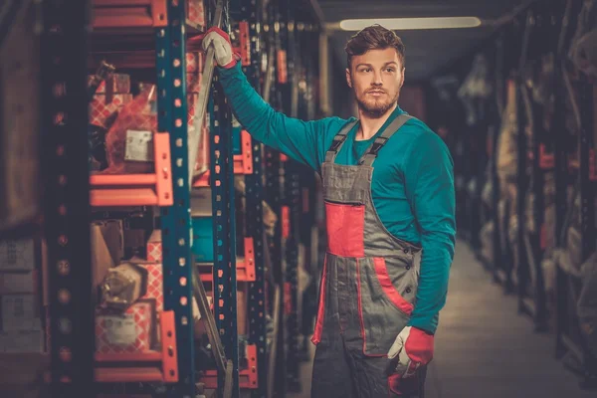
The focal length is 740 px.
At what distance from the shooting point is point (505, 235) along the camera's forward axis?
8.84 meters

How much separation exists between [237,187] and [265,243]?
42cm

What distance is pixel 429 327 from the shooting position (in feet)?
8.96

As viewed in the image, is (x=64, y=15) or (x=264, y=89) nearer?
(x=64, y=15)

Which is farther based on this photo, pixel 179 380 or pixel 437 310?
pixel 437 310

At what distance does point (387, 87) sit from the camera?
9.57ft

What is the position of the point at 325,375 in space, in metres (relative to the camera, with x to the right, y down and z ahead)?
(0.11, 0.70, 2.92)

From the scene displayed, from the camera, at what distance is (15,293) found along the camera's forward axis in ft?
8.89

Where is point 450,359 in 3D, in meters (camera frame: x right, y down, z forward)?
(1.21, 1.28, 5.90)

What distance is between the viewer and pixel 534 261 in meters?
6.89

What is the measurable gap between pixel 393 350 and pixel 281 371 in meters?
2.03

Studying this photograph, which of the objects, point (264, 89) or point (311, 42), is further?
point (311, 42)

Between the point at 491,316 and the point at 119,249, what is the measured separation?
5.27 metres

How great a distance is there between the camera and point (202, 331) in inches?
136

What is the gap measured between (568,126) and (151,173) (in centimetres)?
439

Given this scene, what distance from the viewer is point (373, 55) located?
9.55ft

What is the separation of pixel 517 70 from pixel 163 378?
6504mm

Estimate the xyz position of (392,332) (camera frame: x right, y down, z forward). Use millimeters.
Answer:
(357, 509, 2812)

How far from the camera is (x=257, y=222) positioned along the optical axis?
388 cm

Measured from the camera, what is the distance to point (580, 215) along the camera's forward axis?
511 centimetres

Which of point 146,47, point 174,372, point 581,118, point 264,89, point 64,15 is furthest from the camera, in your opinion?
point 581,118

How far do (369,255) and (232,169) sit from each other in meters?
0.75

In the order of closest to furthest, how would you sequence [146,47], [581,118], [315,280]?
[146,47]
[581,118]
[315,280]
